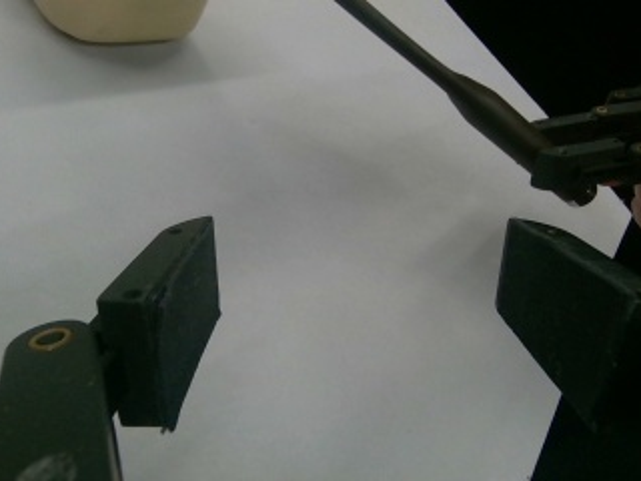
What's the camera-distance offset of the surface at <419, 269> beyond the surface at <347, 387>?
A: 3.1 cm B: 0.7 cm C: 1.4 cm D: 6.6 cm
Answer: D
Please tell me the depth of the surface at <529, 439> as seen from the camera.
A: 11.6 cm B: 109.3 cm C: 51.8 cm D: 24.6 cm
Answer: D
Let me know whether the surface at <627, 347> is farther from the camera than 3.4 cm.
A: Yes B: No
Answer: A
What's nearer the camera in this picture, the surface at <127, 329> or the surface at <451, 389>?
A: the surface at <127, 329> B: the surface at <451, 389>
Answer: A
